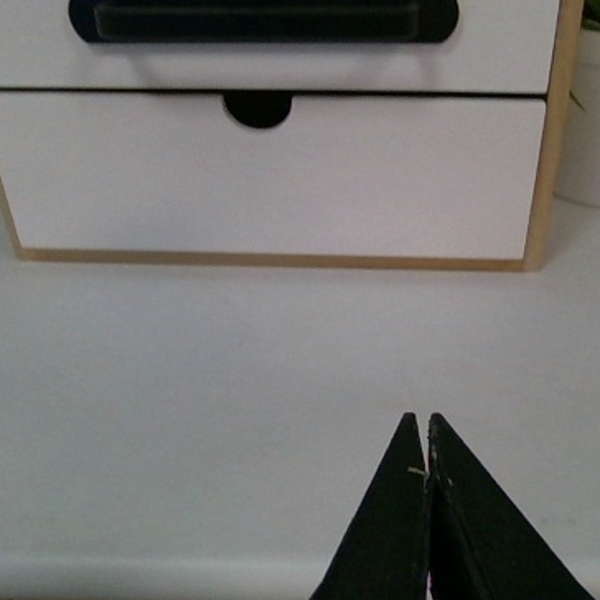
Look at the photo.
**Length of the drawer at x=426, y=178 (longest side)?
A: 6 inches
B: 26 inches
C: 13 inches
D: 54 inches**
C

